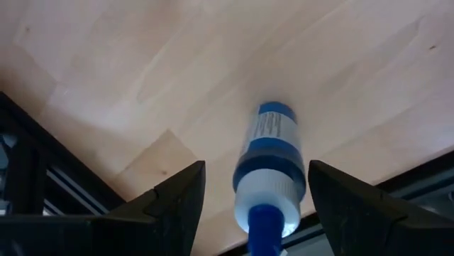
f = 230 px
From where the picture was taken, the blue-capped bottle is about 9.6cm away.
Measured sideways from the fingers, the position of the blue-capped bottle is 0.6cm right.
